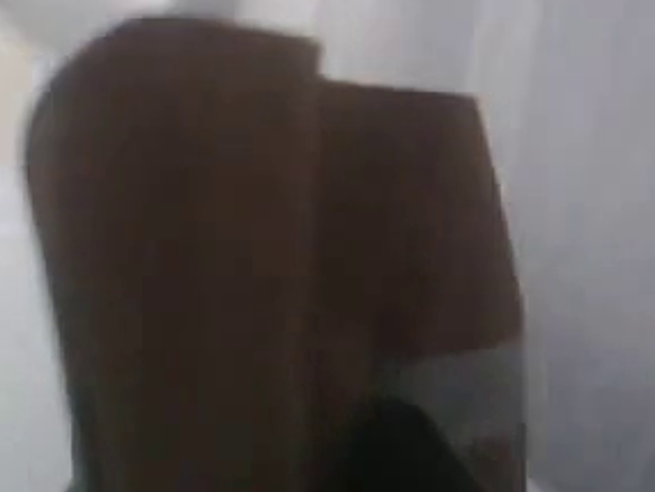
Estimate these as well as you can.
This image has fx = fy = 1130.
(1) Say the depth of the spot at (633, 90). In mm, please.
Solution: 754 millimeters.
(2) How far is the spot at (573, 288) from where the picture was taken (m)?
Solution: 0.831 meters.
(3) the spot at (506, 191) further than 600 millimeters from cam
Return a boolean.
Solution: True
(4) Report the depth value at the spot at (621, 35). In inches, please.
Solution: 29.5 inches.
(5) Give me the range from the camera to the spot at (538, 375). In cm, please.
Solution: 87.7 centimeters.
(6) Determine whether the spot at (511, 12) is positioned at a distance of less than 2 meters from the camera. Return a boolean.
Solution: True
